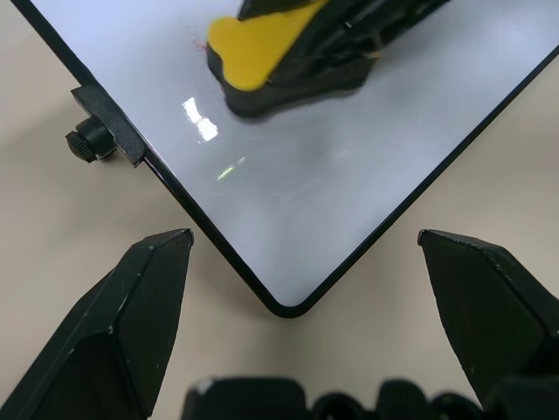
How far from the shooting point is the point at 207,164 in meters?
0.14

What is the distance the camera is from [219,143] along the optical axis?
140 mm

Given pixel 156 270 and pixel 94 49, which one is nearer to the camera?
pixel 156 270

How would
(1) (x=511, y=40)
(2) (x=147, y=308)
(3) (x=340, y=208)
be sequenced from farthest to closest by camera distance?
(1) (x=511, y=40)
(3) (x=340, y=208)
(2) (x=147, y=308)

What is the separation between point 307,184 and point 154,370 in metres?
0.10

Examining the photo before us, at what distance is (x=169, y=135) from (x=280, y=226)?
5.8 cm

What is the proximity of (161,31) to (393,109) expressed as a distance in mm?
109

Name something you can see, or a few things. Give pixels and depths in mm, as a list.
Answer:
- knob (88, 140): 121 mm

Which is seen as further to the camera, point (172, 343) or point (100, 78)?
point (100, 78)

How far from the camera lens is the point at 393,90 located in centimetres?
16.7

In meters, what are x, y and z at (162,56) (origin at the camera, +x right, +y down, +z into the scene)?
(-0.046, -0.061, 0.135)

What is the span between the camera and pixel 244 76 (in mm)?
120

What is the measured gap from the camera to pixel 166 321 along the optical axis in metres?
0.08

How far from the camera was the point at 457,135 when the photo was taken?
0.18 m

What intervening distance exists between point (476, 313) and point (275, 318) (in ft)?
0.29

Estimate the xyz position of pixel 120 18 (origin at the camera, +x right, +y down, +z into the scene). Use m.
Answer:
(-0.061, -0.074, 0.130)

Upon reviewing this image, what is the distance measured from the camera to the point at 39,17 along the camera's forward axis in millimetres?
121

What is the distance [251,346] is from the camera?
14.3 centimetres
